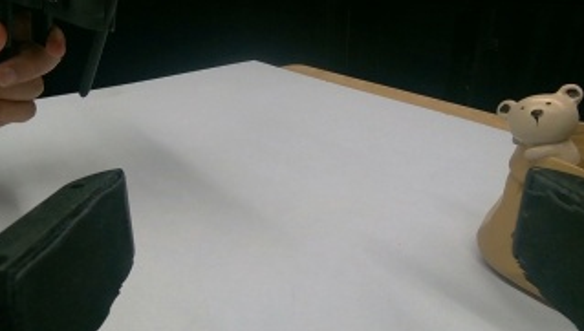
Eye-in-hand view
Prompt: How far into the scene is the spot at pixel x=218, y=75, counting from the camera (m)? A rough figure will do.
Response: 0.64

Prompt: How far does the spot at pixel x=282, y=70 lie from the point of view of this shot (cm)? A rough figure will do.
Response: 67

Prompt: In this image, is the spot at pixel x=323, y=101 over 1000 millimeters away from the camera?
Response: No.

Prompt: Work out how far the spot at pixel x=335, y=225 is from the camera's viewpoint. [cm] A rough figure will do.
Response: 27

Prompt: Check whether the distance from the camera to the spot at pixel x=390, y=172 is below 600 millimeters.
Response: Yes.

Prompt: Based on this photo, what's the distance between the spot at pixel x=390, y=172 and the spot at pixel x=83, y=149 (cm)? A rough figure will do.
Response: 30

